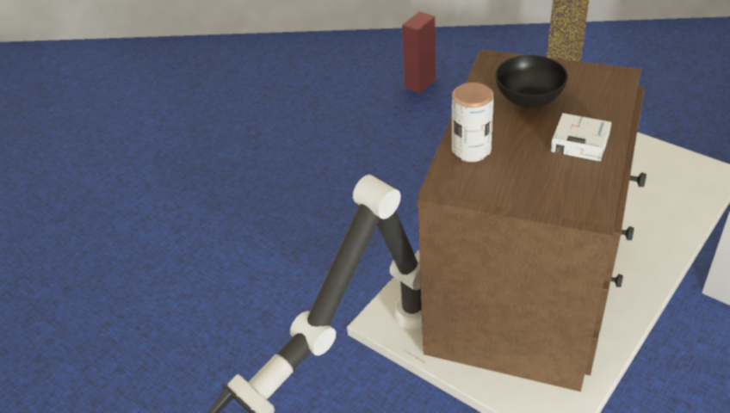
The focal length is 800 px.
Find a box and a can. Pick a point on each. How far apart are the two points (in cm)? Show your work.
Box: pixel (581, 137), depth ≈ 133.0 cm
Can: pixel (472, 121), depth ≈ 128.2 cm
Offset across the image ≈ 19.0 cm
Depth offset = 133.0 - 128.2 = 4.8 cm
Straight-line distance = √(offset across the image² + depth offset²) = √(19.0² + 4.8²) = 19.6 cm
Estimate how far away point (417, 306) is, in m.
1.600
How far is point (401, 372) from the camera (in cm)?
240.6
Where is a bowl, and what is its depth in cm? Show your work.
Position in the image: (531, 80)
Opposite edges: (496, 81), (566, 81)
Apparent span = 566 - 496 = 70 px
Physical span ≈ 12.6 cm
Depth = focal length × physical span / apparent span = 800 × 12.6 / 70 = 144.0 cm
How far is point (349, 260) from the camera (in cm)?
134.4
